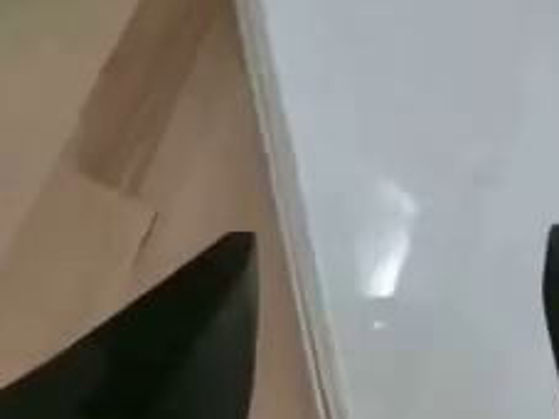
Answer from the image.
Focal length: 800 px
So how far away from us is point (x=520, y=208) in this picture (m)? Roughly 0.289 metres.
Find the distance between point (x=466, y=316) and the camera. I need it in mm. Roughly 284 millimetres.
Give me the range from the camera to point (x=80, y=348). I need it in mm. Roughly 74 millimetres.
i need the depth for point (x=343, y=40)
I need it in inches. Roughly 11.4 inches.
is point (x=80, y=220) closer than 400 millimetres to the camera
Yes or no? Yes.
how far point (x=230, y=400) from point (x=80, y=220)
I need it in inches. Roughly 7.8 inches.
